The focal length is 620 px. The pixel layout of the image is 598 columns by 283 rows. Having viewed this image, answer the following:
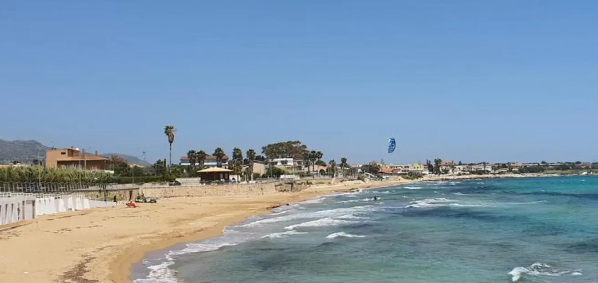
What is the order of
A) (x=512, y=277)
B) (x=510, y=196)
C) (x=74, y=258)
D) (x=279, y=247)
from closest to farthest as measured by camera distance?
1. (x=512, y=277)
2. (x=74, y=258)
3. (x=279, y=247)
4. (x=510, y=196)

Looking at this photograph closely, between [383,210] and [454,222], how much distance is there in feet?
42.4

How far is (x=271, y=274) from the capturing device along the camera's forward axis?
19115 mm

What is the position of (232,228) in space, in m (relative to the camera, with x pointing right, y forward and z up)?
(-3.72, 35.74, -4.97)

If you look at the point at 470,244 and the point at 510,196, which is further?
the point at 510,196

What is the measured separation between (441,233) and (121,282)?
18.0 metres

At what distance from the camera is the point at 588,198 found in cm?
6375

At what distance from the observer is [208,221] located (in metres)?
40.3

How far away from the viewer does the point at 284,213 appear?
1918 inches

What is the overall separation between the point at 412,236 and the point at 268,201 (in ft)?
116

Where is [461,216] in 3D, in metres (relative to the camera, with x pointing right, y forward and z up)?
(11.20, 41.98, -5.21)

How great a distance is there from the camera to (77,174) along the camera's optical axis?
232ft

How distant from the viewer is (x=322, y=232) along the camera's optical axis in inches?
1262

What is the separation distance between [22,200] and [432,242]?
22463mm

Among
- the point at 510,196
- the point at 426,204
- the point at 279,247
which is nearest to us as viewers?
the point at 279,247

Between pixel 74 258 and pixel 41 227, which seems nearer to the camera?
pixel 74 258

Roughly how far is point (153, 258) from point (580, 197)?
5864cm

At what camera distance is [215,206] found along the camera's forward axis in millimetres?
54968

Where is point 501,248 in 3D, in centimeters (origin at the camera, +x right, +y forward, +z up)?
(812, 2429, -433)

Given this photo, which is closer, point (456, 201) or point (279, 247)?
point (279, 247)

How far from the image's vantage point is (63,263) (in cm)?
2018

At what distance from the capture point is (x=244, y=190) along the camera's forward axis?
264ft

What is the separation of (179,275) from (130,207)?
29.1m
